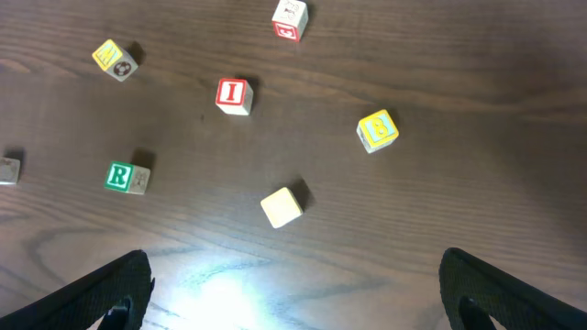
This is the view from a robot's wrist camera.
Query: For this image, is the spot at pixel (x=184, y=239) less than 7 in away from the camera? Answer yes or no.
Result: No
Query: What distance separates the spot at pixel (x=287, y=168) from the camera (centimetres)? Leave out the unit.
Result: 32.3
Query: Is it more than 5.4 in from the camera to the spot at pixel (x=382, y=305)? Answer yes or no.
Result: Yes
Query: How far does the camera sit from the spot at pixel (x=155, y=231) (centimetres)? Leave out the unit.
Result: 33.1
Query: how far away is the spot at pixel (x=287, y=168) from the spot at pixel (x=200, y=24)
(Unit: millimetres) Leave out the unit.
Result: 215
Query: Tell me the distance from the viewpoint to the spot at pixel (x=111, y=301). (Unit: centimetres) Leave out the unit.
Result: 7.8
